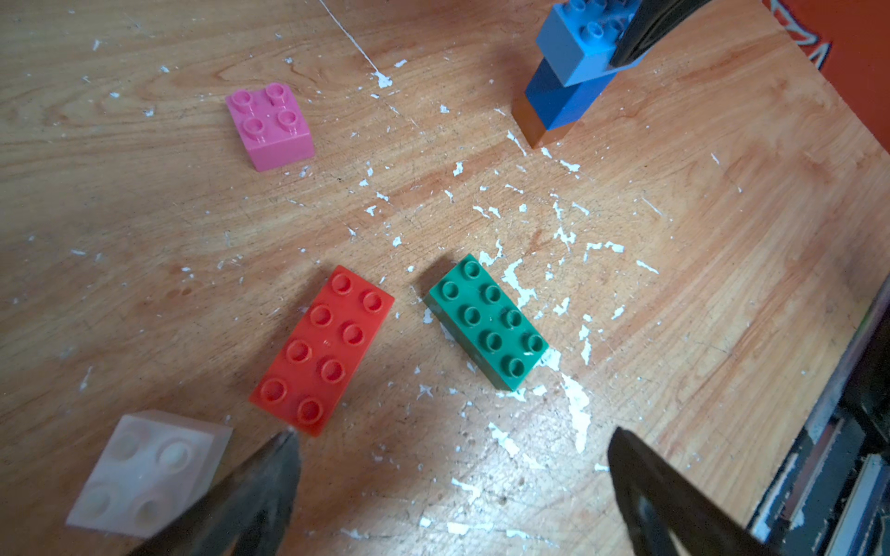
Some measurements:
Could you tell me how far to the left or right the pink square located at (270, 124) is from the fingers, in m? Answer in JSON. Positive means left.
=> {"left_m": 0.092}
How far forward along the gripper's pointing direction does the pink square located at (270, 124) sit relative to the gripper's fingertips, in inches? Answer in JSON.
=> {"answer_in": 4.4}
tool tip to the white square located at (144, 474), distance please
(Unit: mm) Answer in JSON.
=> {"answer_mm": 111}
